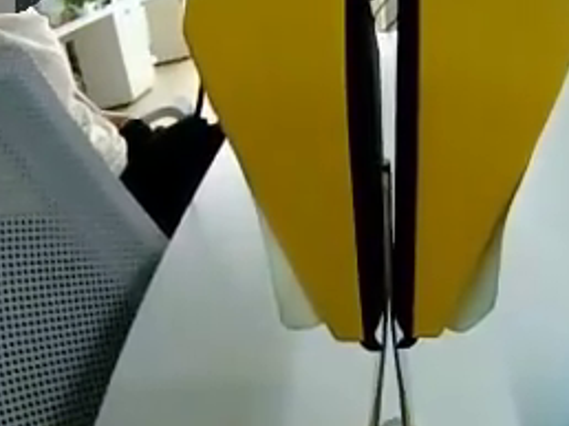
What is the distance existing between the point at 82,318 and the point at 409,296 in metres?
0.213

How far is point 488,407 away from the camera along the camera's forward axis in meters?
0.146

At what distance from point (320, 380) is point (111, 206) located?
157 millimetres

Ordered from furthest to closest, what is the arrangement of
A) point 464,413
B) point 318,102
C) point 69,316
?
point 69,316, point 464,413, point 318,102

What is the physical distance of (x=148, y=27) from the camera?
370.0 cm

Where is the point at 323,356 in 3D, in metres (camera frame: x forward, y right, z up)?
(0.183, 0.015, -0.058)

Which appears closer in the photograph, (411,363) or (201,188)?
(411,363)

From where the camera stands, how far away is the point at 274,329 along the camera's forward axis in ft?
0.657

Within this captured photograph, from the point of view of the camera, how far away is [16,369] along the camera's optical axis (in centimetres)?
18.4

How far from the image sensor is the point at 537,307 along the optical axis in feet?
0.590

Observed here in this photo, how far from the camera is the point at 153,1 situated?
3568 millimetres

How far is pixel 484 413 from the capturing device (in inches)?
5.67

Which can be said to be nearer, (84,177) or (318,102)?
(318,102)

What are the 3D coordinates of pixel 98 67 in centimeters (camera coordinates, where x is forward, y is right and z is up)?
(312.5, -139.9, 108.1)

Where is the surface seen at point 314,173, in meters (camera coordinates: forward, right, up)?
(0.053, 0.003, 0.005)

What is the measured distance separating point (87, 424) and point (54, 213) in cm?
10.8

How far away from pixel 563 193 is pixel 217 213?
0.216m

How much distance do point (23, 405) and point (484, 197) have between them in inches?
8.37

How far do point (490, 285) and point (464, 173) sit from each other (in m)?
0.015

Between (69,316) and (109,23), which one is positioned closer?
(69,316)

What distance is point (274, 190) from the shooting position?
0.179 feet

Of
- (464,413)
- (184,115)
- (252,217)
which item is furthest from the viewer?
(184,115)

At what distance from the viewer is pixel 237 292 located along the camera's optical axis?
22.5 centimetres
